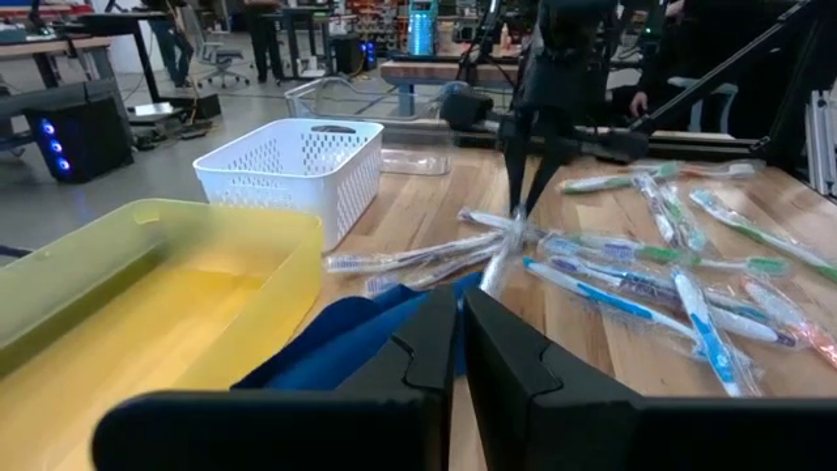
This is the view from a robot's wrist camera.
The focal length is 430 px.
**Which way must you shift to be aligned with the yellow tray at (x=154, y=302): left or right?**
left

**sideways offset the white basket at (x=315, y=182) vs gripper
Measure in inches.**
4.3 in to the left

**Does the TCP fall short of the yellow tray after 14 in along its heading? Write 1 for yes and 0 for no.**
0

